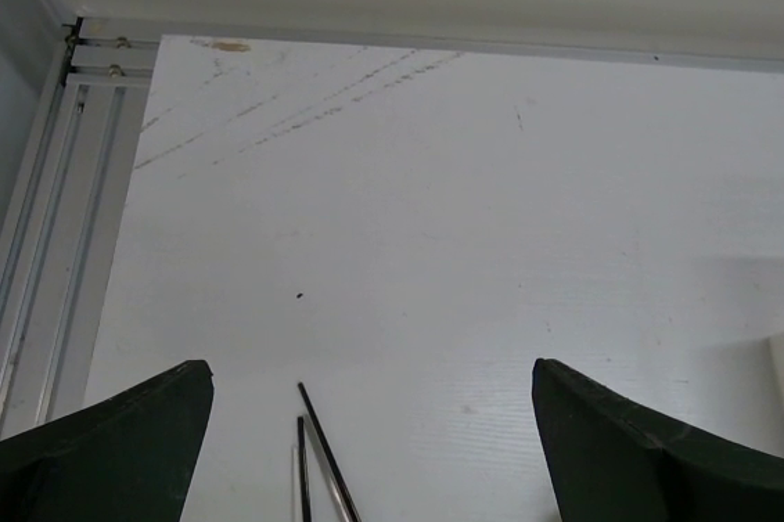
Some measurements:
Distance, please: fingertips to the dark chopsticks located at 344,513. I need it in centimeters.
=> 21.0 centimetres
30 centimetres forward along the gripper axis — would that still leave it short of the aluminium rail located at 25,305? Yes or no?
=> no
If the gripper were to line up with the aluminium rail located at 25,305, would it shift left or right?
=> left
